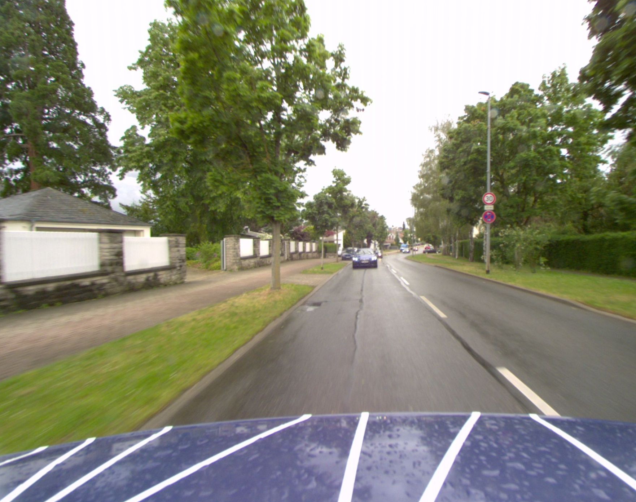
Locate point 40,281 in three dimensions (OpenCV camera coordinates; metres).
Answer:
(-6.25, 0.72, 8.64)

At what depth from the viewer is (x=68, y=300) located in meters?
8.97

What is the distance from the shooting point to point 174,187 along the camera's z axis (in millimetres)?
27412

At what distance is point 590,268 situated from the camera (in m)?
17.7

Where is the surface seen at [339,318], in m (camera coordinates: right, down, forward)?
(0.57, 1.57, 7.67)

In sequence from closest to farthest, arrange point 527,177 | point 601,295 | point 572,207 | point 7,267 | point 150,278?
point 7,267 < point 601,295 < point 150,278 < point 527,177 < point 572,207

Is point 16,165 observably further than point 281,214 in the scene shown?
Yes

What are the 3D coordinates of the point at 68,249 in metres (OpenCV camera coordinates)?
(-6.15, -0.03, 9.33)

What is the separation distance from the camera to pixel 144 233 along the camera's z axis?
70.1 feet

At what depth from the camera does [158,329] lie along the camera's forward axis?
6767mm

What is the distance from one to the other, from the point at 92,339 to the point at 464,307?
7990mm

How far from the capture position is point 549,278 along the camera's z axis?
14.4 meters

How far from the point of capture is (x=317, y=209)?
20.2 m

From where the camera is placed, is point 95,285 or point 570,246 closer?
point 95,285

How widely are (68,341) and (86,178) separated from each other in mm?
34870

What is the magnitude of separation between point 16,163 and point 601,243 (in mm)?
45778

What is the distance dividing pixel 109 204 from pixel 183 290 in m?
26.3

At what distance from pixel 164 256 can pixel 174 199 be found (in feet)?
51.3

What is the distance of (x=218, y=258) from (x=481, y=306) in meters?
17.1

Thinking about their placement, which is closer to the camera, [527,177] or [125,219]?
[527,177]

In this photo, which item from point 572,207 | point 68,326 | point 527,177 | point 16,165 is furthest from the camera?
point 16,165

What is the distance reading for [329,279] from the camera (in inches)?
633

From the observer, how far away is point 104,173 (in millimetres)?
31020
